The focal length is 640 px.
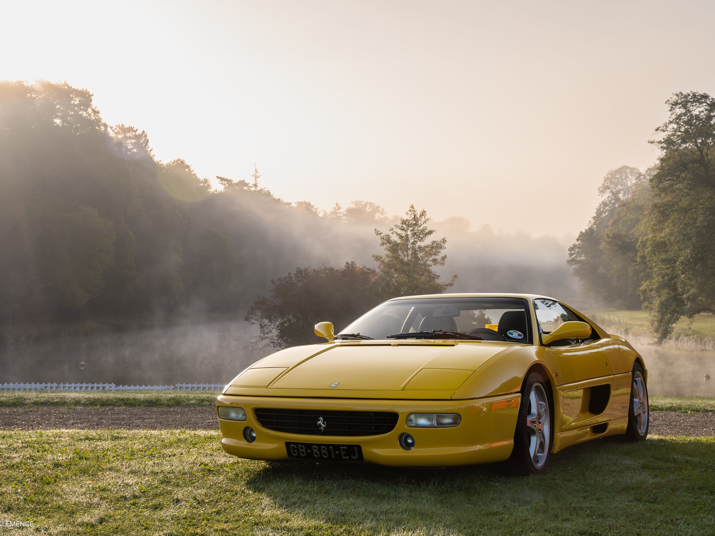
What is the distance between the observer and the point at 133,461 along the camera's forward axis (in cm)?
519

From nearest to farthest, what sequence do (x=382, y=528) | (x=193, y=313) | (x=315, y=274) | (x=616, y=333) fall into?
1. (x=382, y=528)
2. (x=315, y=274)
3. (x=616, y=333)
4. (x=193, y=313)

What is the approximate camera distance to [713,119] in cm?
3470

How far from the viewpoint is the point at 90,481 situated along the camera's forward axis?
4.54 meters

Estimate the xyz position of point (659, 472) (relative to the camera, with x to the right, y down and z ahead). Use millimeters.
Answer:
(2415, 1642, 5049)

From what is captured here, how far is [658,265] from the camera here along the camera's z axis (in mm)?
38351

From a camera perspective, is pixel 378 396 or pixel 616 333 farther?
pixel 616 333

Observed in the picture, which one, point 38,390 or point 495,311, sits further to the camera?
point 38,390

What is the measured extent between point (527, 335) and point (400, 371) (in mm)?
1381

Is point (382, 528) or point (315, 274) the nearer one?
point (382, 528)

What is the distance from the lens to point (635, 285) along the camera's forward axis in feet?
238

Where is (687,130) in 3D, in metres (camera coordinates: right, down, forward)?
(18.27, -7.62, 34.85)

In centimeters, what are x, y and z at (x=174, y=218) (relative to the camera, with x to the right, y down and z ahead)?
(-1575, -427, 5506)

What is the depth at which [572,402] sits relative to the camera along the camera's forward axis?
5.33m

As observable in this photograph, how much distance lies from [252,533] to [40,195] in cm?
4273

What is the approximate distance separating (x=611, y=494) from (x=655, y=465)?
1.28 metres

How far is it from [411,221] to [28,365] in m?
21.8

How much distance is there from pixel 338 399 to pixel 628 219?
255 feet

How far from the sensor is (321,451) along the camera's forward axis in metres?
4.27

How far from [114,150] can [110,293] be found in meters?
11.1

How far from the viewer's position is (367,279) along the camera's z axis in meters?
29.8

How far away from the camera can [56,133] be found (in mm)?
43736

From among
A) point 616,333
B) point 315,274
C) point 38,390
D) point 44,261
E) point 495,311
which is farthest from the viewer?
point 616,333
